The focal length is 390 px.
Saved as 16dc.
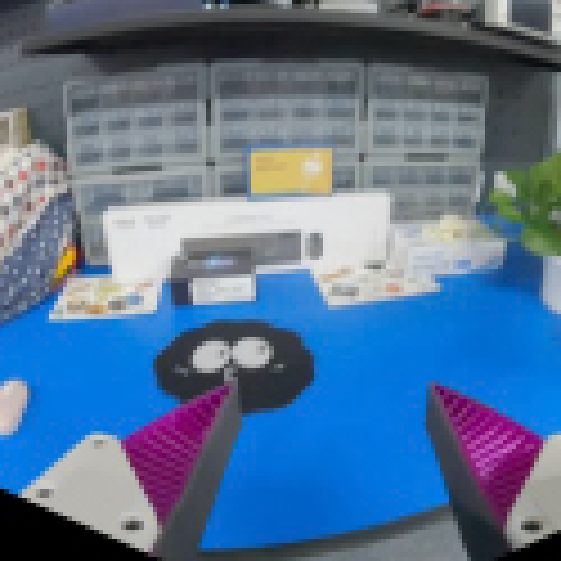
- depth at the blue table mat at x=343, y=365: 0.51m
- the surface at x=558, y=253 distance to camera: 0.50m
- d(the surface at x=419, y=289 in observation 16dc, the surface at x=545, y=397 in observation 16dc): 0.31m
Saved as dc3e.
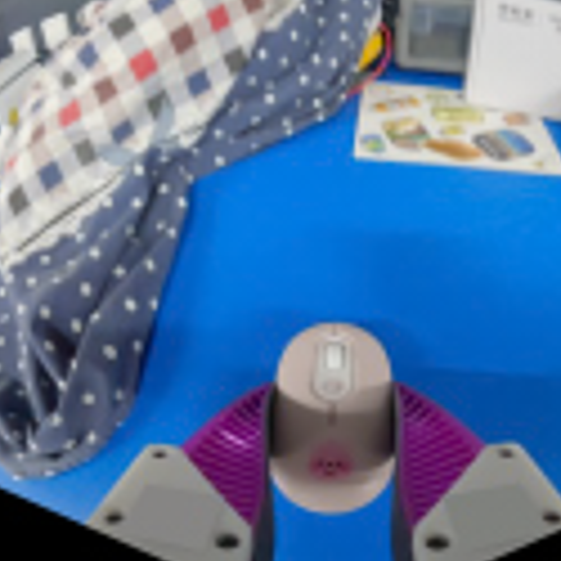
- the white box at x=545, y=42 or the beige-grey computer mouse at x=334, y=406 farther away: the white box
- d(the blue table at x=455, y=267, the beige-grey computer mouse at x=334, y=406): 0.17m
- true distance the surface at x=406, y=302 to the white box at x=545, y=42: 0.31m
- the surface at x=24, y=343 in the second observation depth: 0.24m
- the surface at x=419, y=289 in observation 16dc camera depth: 0.67m
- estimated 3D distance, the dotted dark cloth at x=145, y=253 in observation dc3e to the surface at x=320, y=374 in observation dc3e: 0.18m
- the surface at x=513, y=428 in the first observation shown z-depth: 0.10m
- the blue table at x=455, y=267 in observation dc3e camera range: 0.25m
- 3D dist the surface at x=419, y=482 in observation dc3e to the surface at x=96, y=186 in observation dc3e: 0.30m
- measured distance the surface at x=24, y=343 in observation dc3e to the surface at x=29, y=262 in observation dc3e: 0.06m
